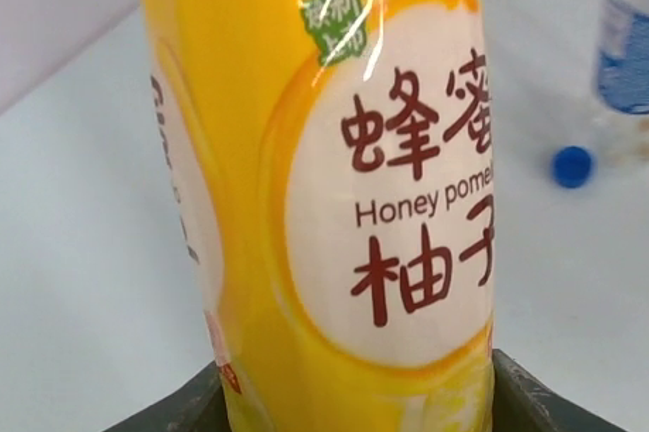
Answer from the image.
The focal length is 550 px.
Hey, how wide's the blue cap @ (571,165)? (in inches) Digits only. 1.1
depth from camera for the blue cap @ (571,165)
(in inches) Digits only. 16.0
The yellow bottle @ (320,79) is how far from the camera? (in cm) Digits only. 7.6
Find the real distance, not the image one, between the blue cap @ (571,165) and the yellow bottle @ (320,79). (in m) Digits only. 0.370
